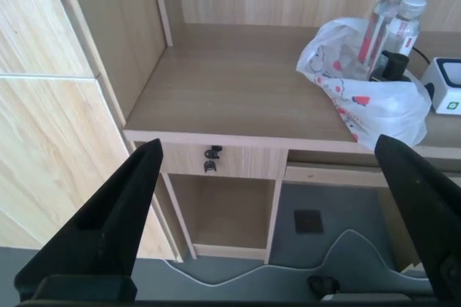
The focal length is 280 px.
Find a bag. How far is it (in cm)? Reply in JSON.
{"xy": [382, 107], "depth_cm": 45.2}
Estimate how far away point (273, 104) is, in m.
0.578
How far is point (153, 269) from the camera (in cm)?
101.6
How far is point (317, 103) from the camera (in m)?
0.581
